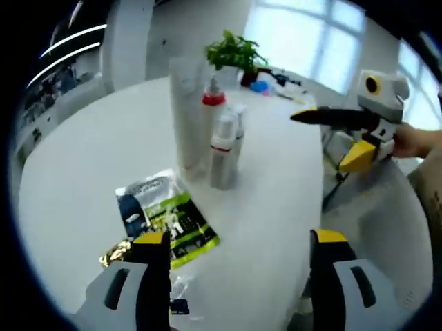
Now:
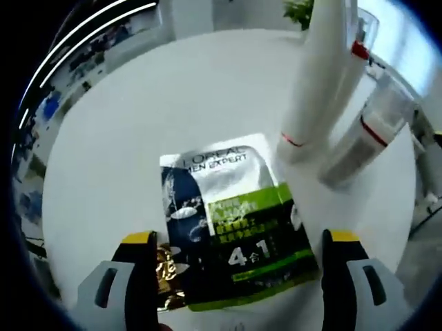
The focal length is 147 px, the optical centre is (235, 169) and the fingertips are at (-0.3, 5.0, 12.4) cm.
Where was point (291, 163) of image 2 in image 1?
[192, 181]
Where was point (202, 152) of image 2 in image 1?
[139, 183]
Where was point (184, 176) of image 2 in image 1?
[130, 198]
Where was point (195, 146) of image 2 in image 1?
[134, 181]
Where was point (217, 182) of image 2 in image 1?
[148, 198]
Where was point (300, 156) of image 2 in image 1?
[196, 175]
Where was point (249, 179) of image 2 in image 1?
[166, 193]
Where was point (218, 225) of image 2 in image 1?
[152, 220]
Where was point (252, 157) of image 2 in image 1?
[166, 181]
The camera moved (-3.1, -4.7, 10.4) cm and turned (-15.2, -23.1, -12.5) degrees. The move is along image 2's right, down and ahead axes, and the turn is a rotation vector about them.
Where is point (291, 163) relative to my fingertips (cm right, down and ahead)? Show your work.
Same point in image 1: (192, 181)
Lens distortion: too large to triangulate
Depth ≈ 14.8 cm
Right of the camera ≈ 6.0 cm
Down from the camera ≈ -0.7 cm
From the fingertips = (right, down, depth) - fingertips = (6.0, -0.7, 14.8) - (-0.3, 5.0, 12.4) = (6.3, -5.7, 2.4) cm
Would closing now pinch that exact spot? no
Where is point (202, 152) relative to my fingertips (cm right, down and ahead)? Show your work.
Same point in image 1: (139, 183)
Lens distortion: significant, but it mostly cancels in the depth
With the camera's turn undone = (139, 183) rotated by (15.2, 23.1, 12.5) degrees = (211, 132)
Disparity in y = 132 - 152 = -20 px
Pixels from centre = 132 - 169 = -37 px
Depth = (focal length · move down - pixels from centre · move ahead) / disparity = (147 · (-4.7) - (-37) · 10.4) / (-20) = (-690.9 - (-384.8)) / (-20) = -306.1 / (-20) = 15.3 cm
Right of the camera = (x - centre x) · depth / focal length = (202 - 235) · 15.3 / 147 = -3.4 cm
Down from the camera = (y - centre y) · depth / focal length = (152 - 169) · 15.3 / 147 = -1.8 cm
From the fingertips = (right, down, depth) - fingertips = (-3.4, -1.8, 15.3) - (-0.3, 5.0, 12.4) = (-3.1, -6.8, 2.9) cm
Would closing now pinch that exact spot? no
